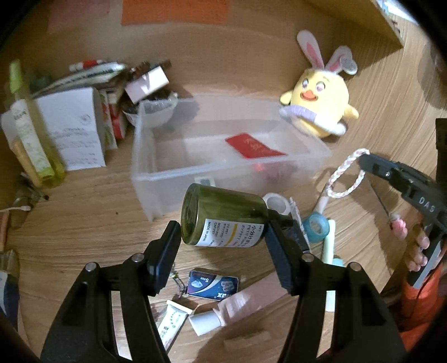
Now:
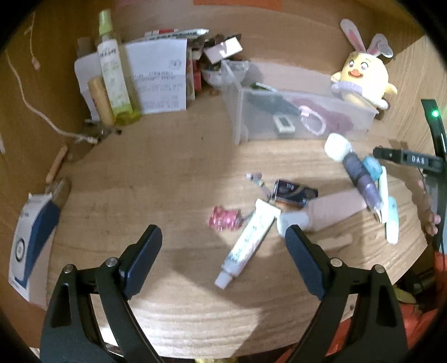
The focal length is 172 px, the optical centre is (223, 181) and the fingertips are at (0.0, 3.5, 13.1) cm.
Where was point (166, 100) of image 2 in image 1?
[85, 156]
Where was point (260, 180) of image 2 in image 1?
[172, 272]
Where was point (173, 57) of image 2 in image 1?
[82, 112]
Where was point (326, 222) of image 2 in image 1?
[242, 316]
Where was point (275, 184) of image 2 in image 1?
[189, 275]
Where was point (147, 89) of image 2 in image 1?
[65, 146]
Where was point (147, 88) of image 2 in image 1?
[65, 145]
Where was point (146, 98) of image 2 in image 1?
[67, 155]
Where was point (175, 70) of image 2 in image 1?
[86, 126]
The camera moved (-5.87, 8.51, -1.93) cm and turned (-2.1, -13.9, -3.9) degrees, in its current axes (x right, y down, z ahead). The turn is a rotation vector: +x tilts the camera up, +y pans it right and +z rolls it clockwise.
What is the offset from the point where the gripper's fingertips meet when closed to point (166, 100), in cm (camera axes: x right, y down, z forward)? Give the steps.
Match in image 1: (85, 156)
Lens distortion: too large to triangulate
Depth ≈ 27.1 cm
Right of the camera ≈ -10.2 cm
Down from the camera ≈ -14.6 cm
From the fingertips = (right, down, depth) - fingertips = (-10.2, -14.6, 27.1) - (0.0, 3.5, 13.1) = (-10.2, -18.1, 14.0) cm
Between the fingers? no
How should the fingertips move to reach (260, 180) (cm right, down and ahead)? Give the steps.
Match in image 1: (172, 272)
Lens distortion: too large to triangulate
Depth ≈ 18.7 cm
Right of the camera = (x - centre x) · depth / focal length = (260 - 223) · 18.7 / 172 = 4.0 cm
Down from the camera = (y - centre y) · depth / focal length = (180 - 181) · 18.7 / 172 = -0.1 cm
From the fingertips = (right, down, depth) - fingertips = (4.0, -0.1, 18.7) - (0.0, 3.5, 13.1) = (4.0, -3.6, 5.6) cm
Between the fingers? no
